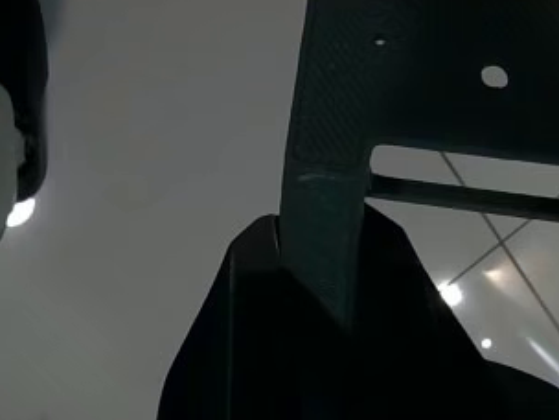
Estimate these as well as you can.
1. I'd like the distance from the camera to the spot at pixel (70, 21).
60.7 cm
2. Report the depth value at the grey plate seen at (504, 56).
7.5 cm
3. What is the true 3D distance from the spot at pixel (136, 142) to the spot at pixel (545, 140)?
60.7 cm
